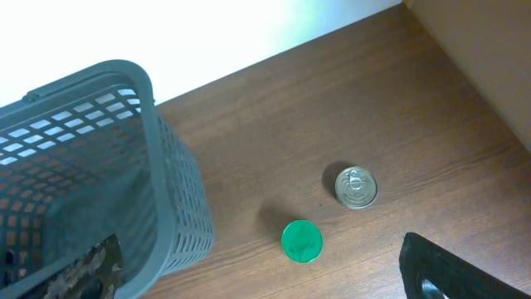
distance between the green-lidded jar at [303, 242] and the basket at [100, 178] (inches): 18
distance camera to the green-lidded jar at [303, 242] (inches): 17
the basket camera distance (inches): 23
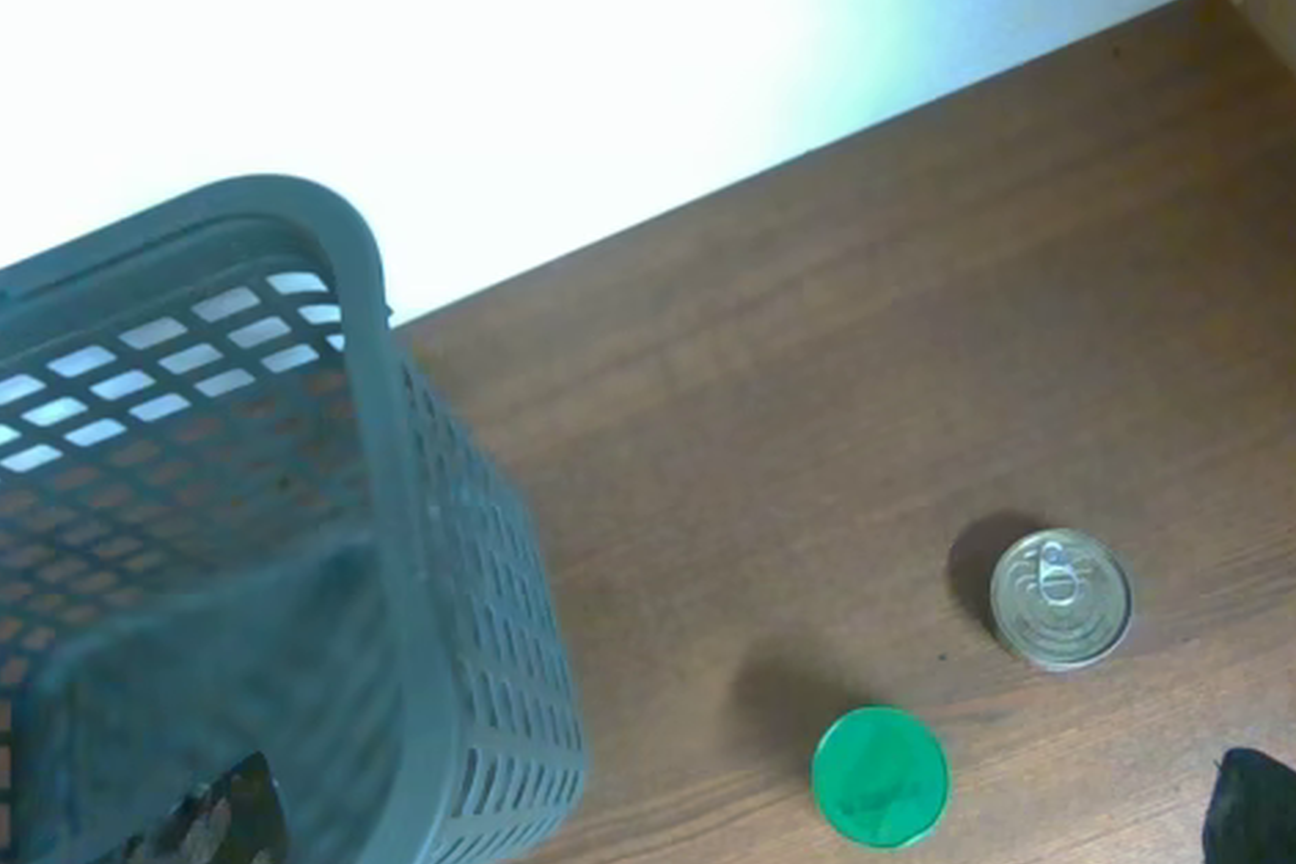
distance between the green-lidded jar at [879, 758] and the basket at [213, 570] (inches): 18
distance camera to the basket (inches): 23
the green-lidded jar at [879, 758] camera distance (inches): 17
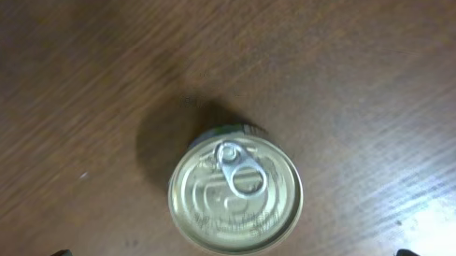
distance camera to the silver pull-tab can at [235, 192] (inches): 7
